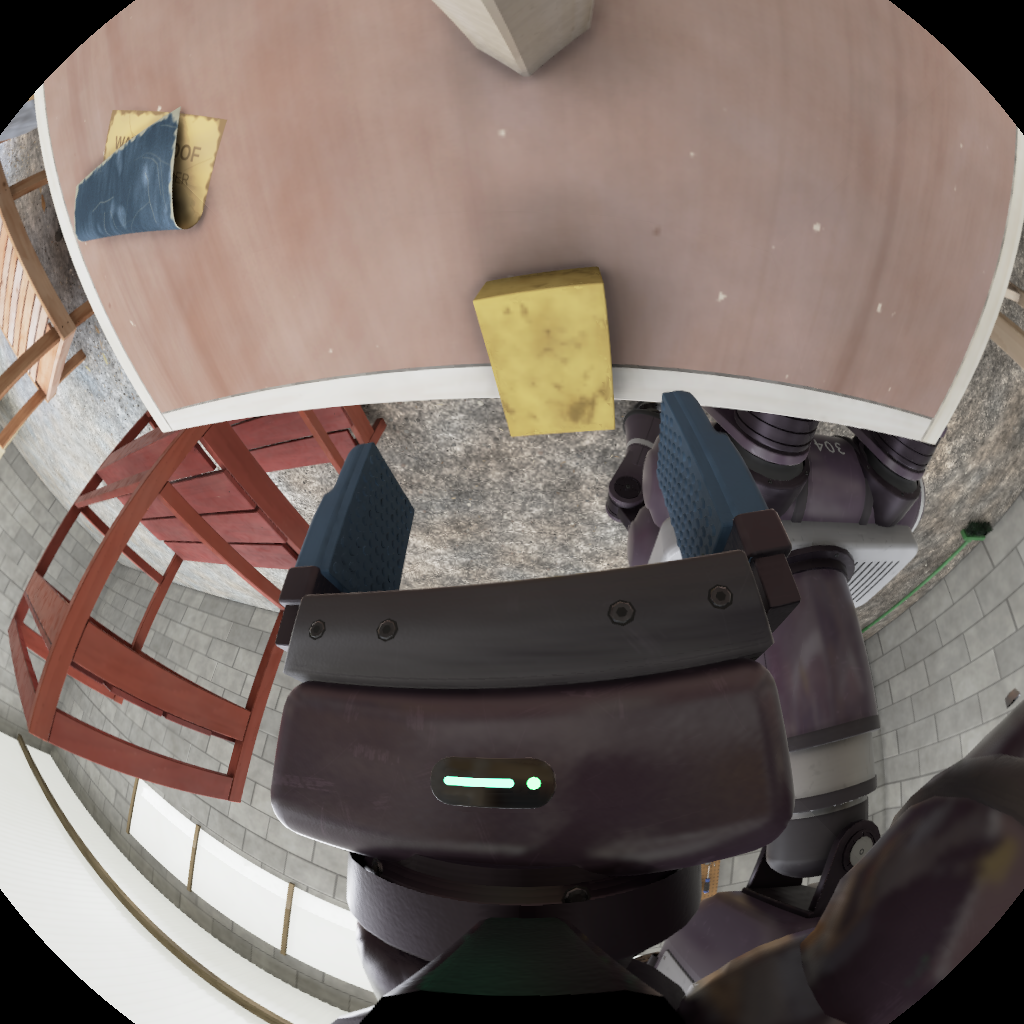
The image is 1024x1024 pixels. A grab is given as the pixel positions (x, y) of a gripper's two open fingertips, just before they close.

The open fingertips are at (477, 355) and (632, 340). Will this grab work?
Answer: Yes

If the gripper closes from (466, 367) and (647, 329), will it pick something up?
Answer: Yes

